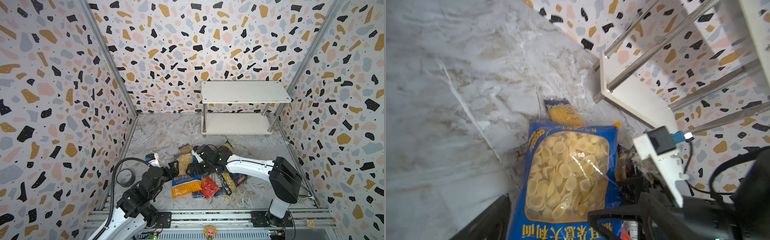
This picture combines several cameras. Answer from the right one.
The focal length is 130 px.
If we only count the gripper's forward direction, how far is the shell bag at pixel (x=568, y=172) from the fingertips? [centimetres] 9.3
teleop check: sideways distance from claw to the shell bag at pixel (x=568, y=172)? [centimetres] left by 0.9
